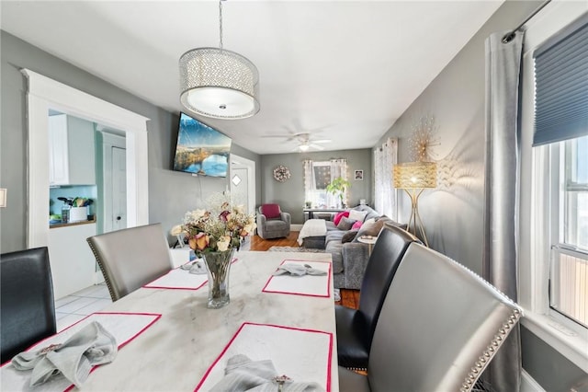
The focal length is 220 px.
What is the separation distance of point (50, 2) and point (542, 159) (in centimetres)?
287

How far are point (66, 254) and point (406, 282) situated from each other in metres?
3.73

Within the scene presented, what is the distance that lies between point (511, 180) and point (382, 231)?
719 mm

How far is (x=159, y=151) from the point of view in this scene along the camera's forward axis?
112 inches

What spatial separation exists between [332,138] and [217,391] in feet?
15.3

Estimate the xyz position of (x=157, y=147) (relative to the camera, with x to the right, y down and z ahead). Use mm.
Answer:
(-1782, -630, 2832)

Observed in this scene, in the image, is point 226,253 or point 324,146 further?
point 324,146

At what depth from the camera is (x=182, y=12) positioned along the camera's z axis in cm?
133

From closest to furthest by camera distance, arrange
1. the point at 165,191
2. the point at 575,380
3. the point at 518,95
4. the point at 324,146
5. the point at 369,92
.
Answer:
the point at 575,380
the point at 518,95
the point at 369,92
the point at 165,191
the point at 324,146

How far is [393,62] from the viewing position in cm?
188

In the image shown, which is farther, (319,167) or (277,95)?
(319,167)

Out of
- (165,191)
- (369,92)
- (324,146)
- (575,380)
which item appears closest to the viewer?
(575,380)

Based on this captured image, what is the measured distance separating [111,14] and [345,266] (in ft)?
10.1

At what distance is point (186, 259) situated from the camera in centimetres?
273

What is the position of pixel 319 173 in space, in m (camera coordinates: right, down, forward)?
(0.77, -0.69, 6.61)

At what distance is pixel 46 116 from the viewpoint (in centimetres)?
169

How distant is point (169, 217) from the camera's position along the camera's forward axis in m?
3.04

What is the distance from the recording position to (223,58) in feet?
3.46

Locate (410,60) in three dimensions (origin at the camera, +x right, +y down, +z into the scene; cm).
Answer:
(100, -116, 186)

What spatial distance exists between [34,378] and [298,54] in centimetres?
214

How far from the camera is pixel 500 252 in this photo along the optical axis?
46.8 inches

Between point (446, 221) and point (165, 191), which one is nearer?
point (446, 221)

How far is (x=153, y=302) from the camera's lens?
1049mm
